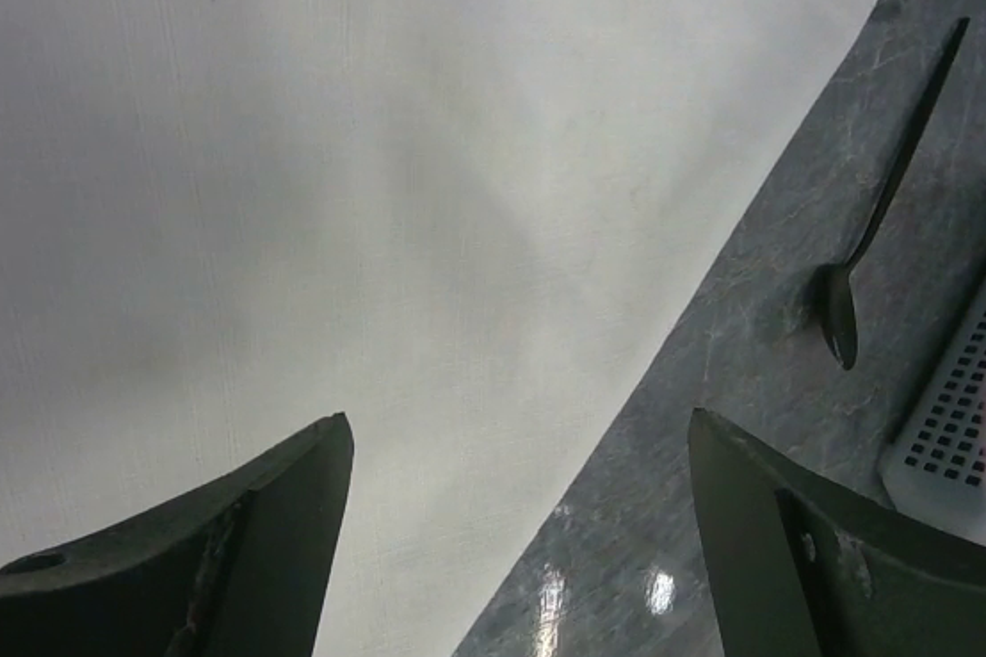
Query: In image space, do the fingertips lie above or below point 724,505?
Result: Above
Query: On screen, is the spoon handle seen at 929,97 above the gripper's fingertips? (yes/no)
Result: Yes
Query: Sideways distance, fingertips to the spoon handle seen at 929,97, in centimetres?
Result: Right: 22.0 centimetres
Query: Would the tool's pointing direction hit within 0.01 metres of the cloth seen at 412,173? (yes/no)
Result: No
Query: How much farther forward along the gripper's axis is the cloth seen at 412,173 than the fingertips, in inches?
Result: 2.8 inches
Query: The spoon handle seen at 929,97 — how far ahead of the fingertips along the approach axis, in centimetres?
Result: 25.9 centimetres
